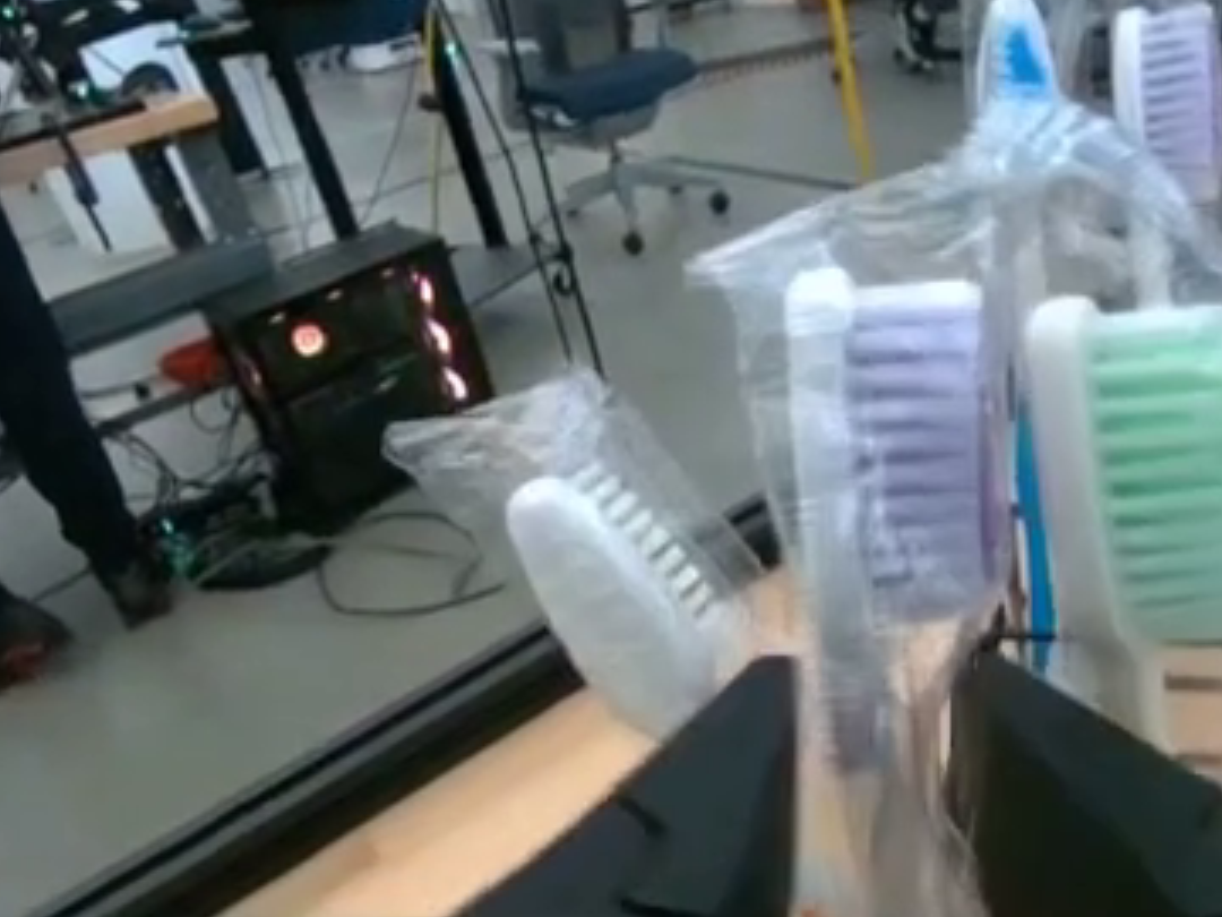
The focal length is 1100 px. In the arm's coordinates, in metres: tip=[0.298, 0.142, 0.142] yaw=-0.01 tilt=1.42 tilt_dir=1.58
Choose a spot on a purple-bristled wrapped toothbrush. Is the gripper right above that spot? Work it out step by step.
Purple-bristled wrapped toothbrush: at (914, 460)
Spot straight below the gripper: (870, 692)
Gap right in the picture ≈ 0.006 m
Gap up in the picture ≈ -0.002 m
Picture right, in the arm's axes = (cos(yaw), sin(yaw)) = (cos(-0.01), sin(-0.01)) = (1.000, -0.010)
Picture up, in the arm's axes = (-sin(yaw), cos(yaw)) = (0.010, 1.000)
Move = gap right × picture right + gap up × picture up = 0.006 × (1.000, -0.010) + (-0.002) × (0.010, 1.000) = (0.006, -0.002) m
Goal = tip + move = (0.298, 0.142) + (0.006, -0.002) = (0.304, 0.140) m
Distance to move = √(0.006² + (-0.002)²) = 0.006 m
Lined up (within 0.02 m)? 0.006 < 0.02, so yes
